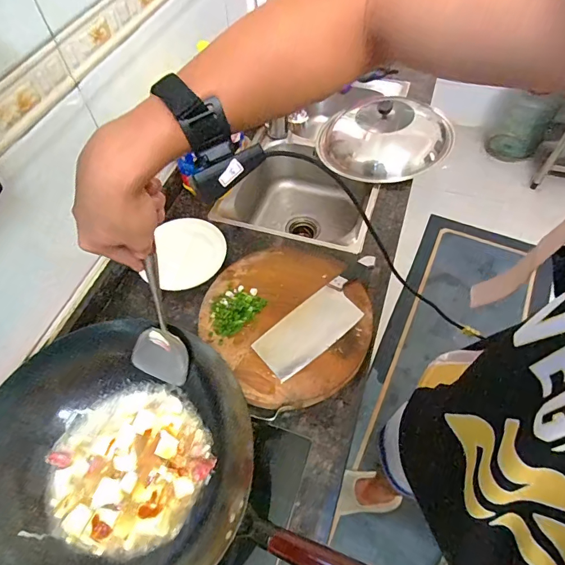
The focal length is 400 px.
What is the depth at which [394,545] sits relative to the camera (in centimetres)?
126.9

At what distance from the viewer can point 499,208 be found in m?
2.09

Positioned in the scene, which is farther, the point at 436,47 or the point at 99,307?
the point at 99,307

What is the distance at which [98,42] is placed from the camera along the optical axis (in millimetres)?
712

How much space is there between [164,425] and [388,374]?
1.15m

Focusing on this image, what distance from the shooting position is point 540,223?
2020mm

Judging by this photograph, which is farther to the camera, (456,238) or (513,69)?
(456,238)

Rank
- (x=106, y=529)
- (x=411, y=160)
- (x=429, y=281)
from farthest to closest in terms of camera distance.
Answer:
(x=429, y=281) > (x=411, y=160) > (x=106, y=529)

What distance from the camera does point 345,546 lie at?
124.6 cm

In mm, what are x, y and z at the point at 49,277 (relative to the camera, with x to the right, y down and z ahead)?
(-453, -10, 776)

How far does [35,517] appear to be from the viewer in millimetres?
561

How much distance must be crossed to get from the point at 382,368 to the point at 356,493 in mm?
498

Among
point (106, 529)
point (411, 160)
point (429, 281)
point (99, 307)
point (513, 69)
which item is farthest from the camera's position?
point (429, 281)

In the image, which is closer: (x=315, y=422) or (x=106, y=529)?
(x=106, y=529)

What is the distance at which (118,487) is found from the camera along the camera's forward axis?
0.59 m

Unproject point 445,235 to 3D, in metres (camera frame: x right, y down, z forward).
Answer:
(0.828, -0.241, 2.023)

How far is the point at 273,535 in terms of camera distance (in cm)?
45.4

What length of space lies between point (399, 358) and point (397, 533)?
2.000 ft

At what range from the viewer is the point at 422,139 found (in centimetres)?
113.0

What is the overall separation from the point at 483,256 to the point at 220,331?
1690 millimetres

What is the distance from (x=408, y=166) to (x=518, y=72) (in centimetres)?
89.2

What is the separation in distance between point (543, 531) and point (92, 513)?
55.6 cm

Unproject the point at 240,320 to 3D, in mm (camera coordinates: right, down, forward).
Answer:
(-84, 76, 789)
